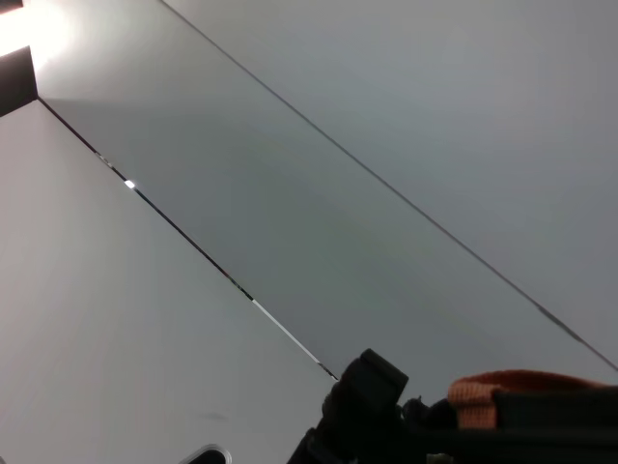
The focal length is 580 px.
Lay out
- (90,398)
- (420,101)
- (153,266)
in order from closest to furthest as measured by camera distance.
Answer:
1. (420,101)
2. (90,398)
3. (153,266)

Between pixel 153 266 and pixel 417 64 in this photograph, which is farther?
pixel 153 266

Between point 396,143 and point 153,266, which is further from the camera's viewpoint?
point 153,266

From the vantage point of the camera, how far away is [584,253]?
0.511 meters

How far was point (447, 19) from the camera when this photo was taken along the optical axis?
0.474 m

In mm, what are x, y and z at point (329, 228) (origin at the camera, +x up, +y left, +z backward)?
(6, -18, -739)

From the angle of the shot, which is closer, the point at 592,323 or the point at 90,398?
the point at 592,323

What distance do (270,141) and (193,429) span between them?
1.428ft

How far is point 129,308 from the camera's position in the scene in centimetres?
93.3

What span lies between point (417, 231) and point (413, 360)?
219mm

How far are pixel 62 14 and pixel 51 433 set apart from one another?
0.606 m

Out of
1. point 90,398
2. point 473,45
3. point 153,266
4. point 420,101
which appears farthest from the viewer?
point 153,266

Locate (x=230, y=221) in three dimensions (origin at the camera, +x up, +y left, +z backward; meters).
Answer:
(0.018, 0.131, -0.894)

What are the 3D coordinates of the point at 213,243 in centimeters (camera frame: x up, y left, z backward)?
(-1.6, 16.8, -96.7)

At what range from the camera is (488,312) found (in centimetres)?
63.1

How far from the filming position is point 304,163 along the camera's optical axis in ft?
2.296

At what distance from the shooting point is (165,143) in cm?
89.3

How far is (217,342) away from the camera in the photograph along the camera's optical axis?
931 mm

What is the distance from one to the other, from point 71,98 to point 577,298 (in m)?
0.862

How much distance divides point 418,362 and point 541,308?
0.229 m

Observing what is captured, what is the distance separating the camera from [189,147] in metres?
0.854

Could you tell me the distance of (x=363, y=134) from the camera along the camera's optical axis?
1.995 ft

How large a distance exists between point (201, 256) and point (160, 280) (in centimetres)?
8.1
